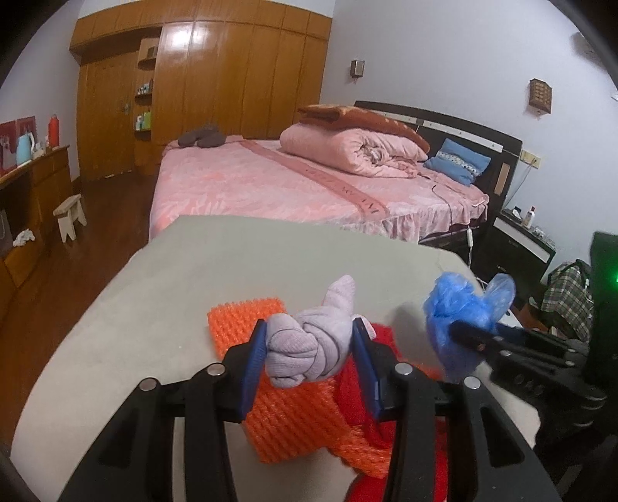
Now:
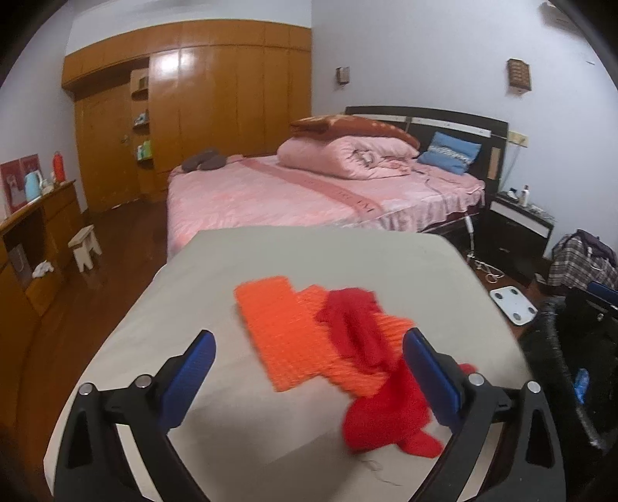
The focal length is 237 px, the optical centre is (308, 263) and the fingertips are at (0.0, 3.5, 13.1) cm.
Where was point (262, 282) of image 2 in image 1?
[247, 307]
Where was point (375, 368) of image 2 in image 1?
[390, 442]
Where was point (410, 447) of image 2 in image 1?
out of view
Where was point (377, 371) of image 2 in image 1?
[391, 446]
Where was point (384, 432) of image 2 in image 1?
out of view
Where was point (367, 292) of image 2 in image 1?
[384, 329]
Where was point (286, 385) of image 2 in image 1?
[277, 454]
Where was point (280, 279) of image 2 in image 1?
[273, 303]
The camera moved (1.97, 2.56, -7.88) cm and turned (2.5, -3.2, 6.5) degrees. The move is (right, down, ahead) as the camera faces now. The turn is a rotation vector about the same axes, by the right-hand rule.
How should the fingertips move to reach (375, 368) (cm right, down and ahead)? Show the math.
Same point in image 1: (390, 442)
Lens distortion: too large to triangulate
Estimated depth ≈ 19.6 cm
Right of the camera ≈ 6.1 cm
Down from the camera ≈ 9.6 cm
From the fingertips = (right, down, depth) - fingertips = (6.1, 9.6, 19.6) - (0.0, 3.5, 13.1) = (6.1, 6.1, 6.5) cm
Between the fingers? no
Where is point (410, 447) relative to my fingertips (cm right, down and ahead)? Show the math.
Same point in image 1: out of view, so can't triangulate
Estimated depth ≈ 13.7 cm
Right of the camera ≈ 8.4 cm
Down from the camera ≈ 15.1 cm
From the fingertips = (right, down, depth) - fingertips = (8.4, 15.1, 13.7) - (0.0, 3.5, 13.1) = (8.4, 11.6, 0.6) cm
Between the fingers? no
